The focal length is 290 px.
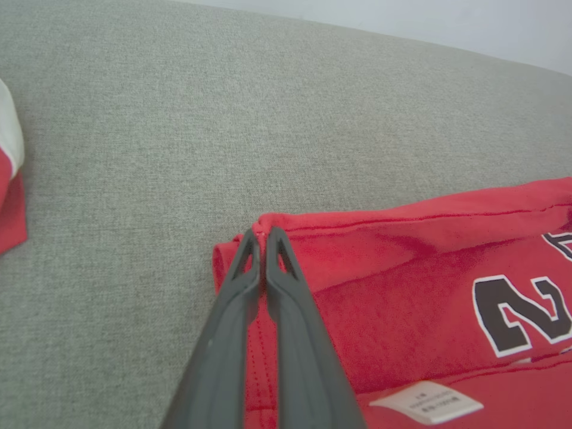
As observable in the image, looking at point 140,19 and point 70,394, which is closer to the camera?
point 70,394

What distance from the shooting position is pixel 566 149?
0.964 feet

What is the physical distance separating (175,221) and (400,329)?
123 mm

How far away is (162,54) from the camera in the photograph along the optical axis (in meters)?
0.194

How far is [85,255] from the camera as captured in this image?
11.8cm

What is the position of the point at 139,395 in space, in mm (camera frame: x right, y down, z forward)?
(-56, 69, 106)

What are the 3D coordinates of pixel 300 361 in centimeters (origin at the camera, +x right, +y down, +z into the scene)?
(0.3, 3.0, 6.0)

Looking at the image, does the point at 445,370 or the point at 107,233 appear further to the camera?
the point at 445,370

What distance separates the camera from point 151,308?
118mm

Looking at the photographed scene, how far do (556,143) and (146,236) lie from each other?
37.3cm

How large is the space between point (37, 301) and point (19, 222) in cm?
3.5

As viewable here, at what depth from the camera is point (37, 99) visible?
14.8 cm

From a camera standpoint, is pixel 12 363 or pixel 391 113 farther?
pixel 391 113

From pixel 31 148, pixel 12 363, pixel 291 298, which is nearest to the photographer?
pixel 291 298

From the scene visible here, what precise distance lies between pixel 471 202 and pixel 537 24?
62.9 centimetres

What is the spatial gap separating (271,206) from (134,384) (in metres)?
0.099

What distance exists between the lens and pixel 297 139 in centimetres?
18.4

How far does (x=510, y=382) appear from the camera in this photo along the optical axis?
0.483 ft

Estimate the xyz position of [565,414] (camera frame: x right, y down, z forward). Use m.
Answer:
(0.135, 0.097, 0.144)

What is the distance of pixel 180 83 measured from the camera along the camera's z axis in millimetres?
183

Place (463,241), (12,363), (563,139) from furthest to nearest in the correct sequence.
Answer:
1. (563,139)
2. (463,241)
3. (12,363)

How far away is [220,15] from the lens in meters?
0.245

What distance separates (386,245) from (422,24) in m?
0.527
